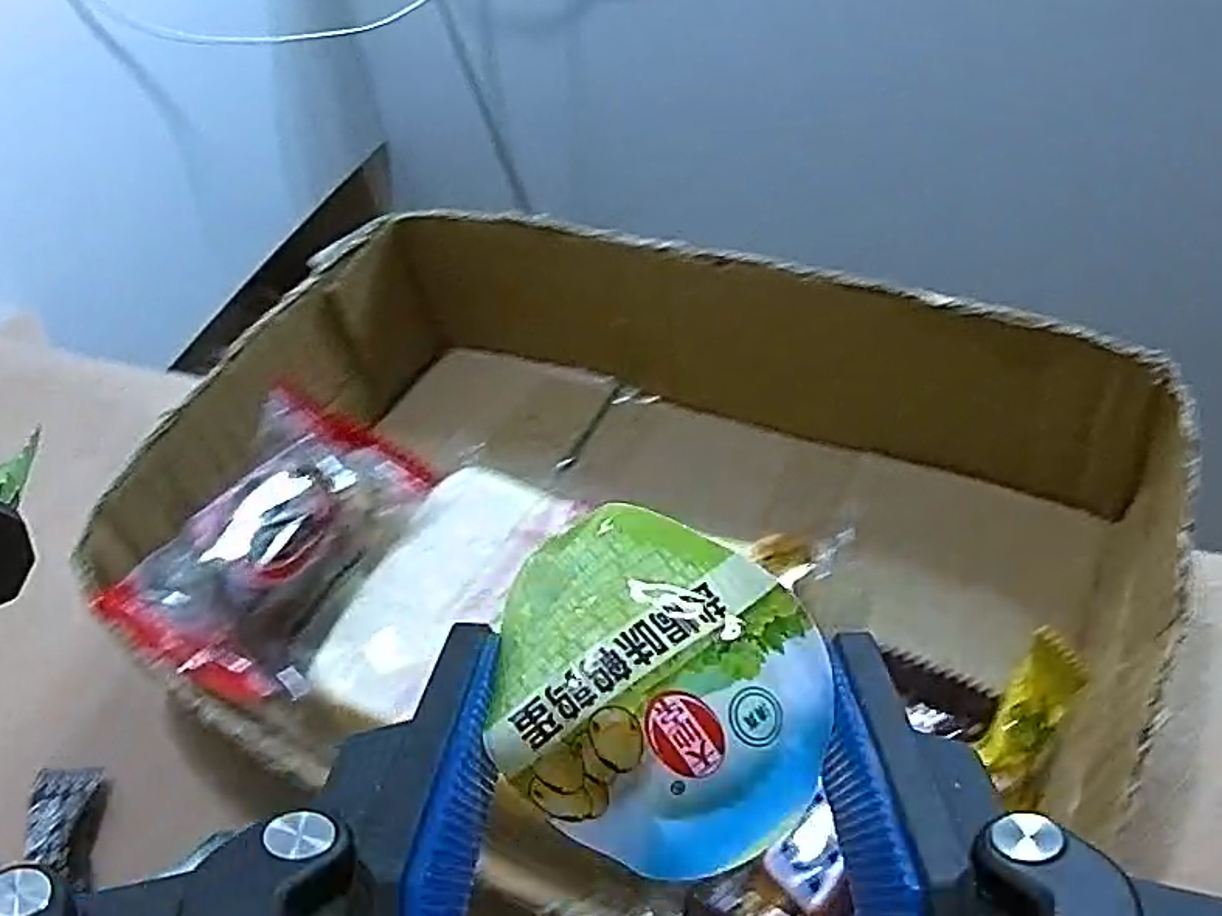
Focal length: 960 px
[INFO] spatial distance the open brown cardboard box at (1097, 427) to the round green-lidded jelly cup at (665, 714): 183 millimeters.
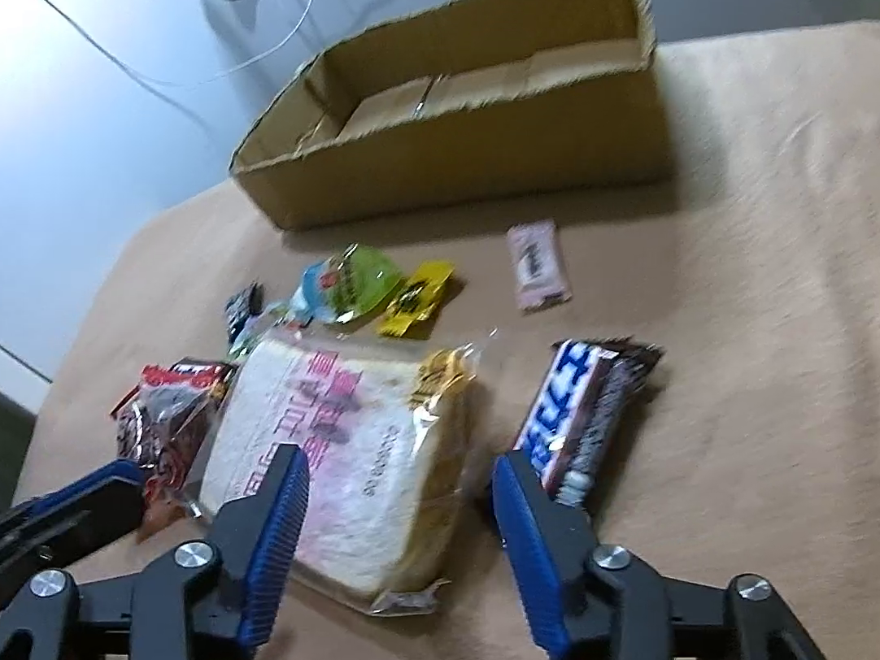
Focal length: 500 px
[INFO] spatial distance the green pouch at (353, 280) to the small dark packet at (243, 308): 89 millimeters.
